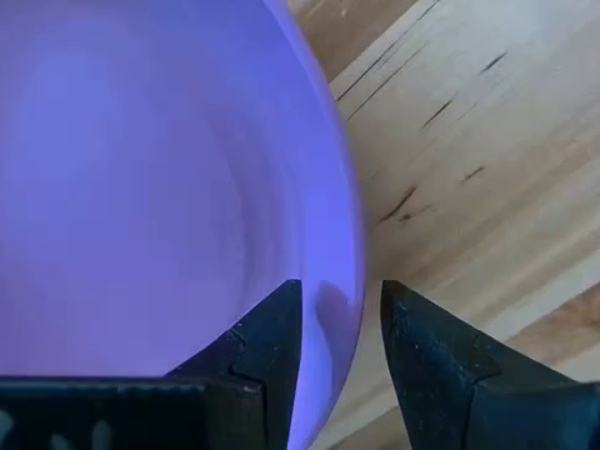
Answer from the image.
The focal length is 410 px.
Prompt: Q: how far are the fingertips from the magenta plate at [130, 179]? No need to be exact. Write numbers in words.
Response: Three inches

